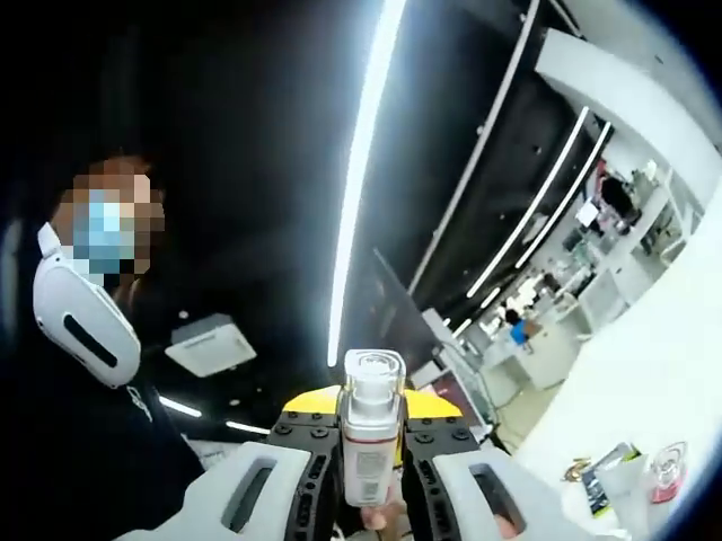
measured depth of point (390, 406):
0.09m.
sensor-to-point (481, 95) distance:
1.91m.
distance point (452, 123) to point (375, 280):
2.36m.
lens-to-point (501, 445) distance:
0.64m.
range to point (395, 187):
2.50m.
